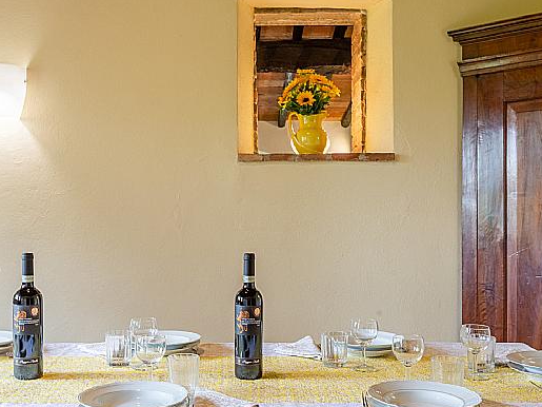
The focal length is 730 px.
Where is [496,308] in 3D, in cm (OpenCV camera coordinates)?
(93, 43, 304)

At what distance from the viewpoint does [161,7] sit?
122 inches

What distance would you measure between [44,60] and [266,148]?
3.43 ft

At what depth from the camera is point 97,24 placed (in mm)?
3102

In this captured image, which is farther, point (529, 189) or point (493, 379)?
point (529, 189)

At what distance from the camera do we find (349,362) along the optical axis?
6.40 feet

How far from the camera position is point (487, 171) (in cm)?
306

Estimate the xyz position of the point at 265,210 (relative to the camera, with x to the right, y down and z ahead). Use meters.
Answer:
(-0.02, 0.03, 3.12)

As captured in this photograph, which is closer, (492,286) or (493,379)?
(493,379)

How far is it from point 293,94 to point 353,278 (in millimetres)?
858

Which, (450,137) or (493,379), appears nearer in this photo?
(493,379)

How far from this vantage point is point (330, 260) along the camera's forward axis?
3.13 m

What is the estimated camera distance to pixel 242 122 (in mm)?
3263

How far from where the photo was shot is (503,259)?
3024mm

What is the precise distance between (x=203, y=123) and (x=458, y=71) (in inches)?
43.6

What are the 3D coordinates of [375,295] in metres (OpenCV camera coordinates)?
(0.44, 0.39, 3.13)

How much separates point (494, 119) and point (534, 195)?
351mm

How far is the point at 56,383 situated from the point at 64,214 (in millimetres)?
1500

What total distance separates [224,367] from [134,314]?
4.27 feet

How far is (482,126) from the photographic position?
121 inches

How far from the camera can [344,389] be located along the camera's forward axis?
5.46ft
